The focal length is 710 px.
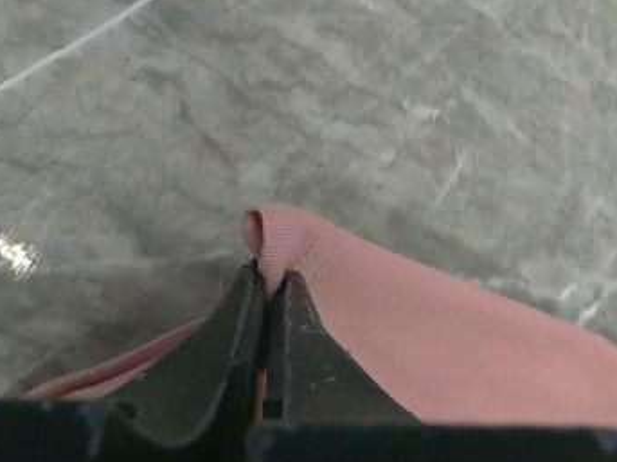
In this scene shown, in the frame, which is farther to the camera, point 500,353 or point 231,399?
point 500,353

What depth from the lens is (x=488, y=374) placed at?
29.7 centimetres

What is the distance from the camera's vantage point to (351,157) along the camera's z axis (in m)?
0.265

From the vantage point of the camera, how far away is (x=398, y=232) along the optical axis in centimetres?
27.4

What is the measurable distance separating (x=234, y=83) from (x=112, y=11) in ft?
0.154

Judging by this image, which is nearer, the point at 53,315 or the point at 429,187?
the point at 53,315

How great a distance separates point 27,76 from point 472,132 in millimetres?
173

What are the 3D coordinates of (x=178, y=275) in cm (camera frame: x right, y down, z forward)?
(-4.3, 1.5, 23.3)

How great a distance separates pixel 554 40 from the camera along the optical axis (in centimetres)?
31.6

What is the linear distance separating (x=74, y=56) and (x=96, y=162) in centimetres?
3.4

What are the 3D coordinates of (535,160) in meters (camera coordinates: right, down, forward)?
(0.099, -0.031, 0.308)

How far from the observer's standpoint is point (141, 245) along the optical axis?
22.8 centimetres

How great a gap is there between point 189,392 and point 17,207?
0.491 ft

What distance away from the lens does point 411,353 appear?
0.279 meters

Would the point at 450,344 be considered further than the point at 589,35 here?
No

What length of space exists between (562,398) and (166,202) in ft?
0.652

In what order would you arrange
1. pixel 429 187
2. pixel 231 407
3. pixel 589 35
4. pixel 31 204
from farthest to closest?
pixel 589 35, pixel 429 187, pixel 31 204, pixel 231 407

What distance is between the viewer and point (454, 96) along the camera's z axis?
0.946 ft

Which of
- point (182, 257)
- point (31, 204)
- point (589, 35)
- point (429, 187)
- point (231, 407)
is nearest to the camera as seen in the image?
point (231, 407)

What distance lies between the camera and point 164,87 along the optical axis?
0.232 m

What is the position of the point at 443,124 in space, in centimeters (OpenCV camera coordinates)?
(5.5, -4.3, 28.5)

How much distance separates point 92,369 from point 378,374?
10.8 centimetres

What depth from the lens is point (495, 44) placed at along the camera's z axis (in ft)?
0.983
